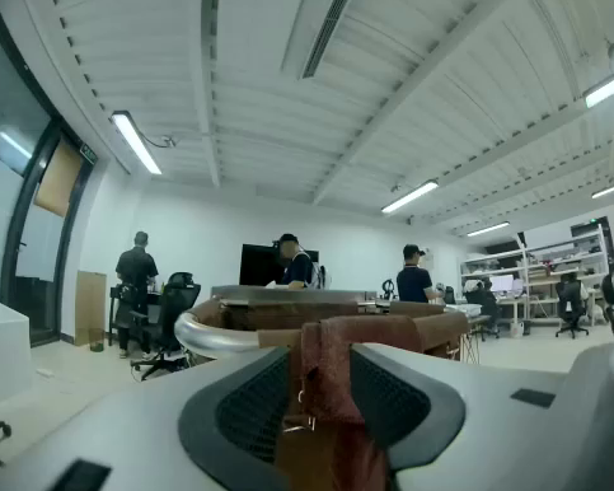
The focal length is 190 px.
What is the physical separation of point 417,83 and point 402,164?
1.567 metres

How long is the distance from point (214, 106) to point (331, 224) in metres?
2.842

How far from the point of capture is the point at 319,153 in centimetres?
258.4

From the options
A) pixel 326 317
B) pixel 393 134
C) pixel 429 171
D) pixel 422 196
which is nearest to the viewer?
pixel 326 317

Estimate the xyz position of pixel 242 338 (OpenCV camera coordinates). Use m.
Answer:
(-0.053, 0.075, 0.143)

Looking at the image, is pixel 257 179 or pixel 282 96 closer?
pixel 282 96

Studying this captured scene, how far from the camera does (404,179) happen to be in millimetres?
3124

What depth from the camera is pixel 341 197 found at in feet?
13.059

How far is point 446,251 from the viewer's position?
4918 mm

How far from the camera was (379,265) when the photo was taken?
13.361 ft

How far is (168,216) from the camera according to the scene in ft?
9.363

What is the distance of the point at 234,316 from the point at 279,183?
338.2 centimetres

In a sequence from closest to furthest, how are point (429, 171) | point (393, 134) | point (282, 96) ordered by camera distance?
1. point (282, 96)
2. point (393, 134)
3. point (429, 171)

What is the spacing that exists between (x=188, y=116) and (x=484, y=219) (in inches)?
267.45

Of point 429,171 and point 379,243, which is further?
point 379,243

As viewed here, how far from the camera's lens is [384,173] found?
9.845ft

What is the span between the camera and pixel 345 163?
252.2cm

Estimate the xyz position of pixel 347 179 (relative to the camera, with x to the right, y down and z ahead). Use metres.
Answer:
(0.716, -1.174, 3.275)

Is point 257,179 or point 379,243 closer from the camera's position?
point 257,179

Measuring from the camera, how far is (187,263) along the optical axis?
2877mm

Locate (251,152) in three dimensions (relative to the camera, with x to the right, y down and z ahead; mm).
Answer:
(-820, -1352, 2593)

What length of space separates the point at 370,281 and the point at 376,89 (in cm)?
341.2

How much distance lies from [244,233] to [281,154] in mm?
1468
